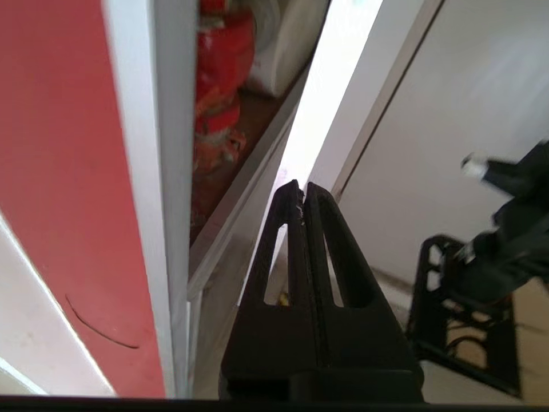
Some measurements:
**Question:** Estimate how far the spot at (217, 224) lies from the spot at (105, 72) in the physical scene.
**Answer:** 12.6 inches

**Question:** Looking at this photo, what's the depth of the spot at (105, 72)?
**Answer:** 7.1 inches

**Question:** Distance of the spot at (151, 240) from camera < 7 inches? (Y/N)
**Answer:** N

